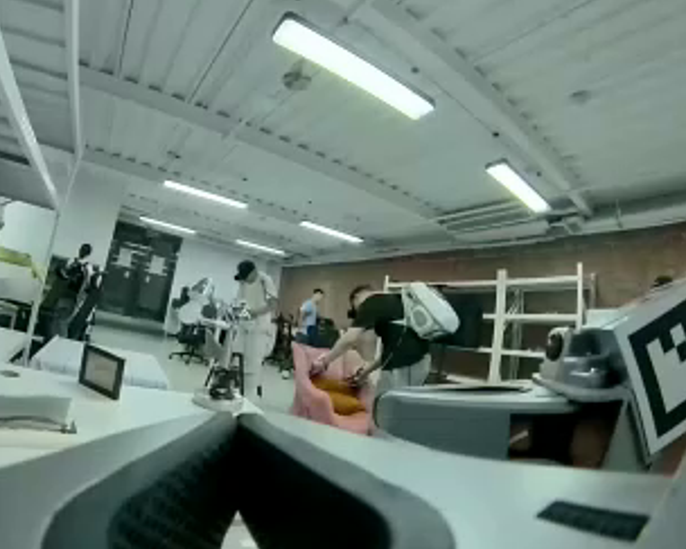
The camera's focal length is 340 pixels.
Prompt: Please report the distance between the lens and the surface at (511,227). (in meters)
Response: 4.609m

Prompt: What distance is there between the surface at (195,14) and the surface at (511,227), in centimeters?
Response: 441.9cm

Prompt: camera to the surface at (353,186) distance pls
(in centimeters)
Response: 394.7cm

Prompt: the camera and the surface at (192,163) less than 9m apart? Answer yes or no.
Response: Yes

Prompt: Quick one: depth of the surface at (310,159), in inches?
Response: 139.9in

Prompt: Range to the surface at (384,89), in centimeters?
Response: 200.1cm

